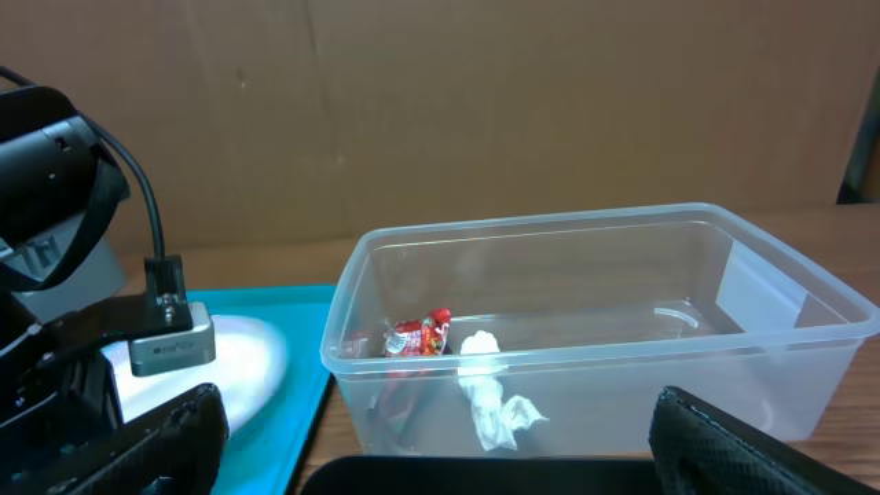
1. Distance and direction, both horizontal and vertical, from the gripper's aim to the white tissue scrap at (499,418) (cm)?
3.9 cm to the right, then 14.4 cm down
